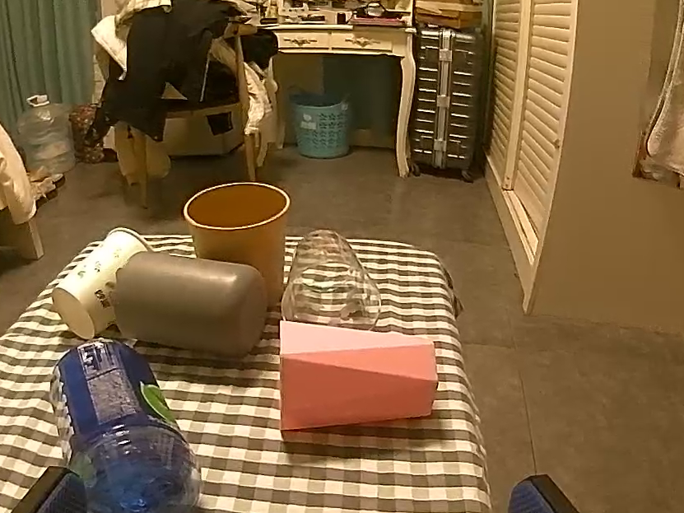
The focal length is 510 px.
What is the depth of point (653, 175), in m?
1.009
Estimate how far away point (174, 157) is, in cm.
244.4
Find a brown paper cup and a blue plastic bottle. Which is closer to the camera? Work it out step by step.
Brown paper cup: at (248, 233), depth ≈ 38.5 cm
Blue plastic bottle: at (124, 445), depth ≈ 23.6 cm
Comparison: 23.6 < 38.5
Closer: blue plastic bottle
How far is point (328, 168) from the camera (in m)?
2.388
